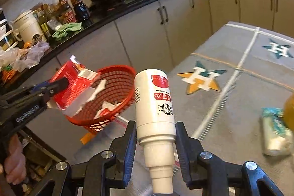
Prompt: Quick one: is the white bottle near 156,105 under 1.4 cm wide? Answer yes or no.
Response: no

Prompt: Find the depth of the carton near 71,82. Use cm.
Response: 22.0 cm

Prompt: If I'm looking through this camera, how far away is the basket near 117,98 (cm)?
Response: 47.9 cm

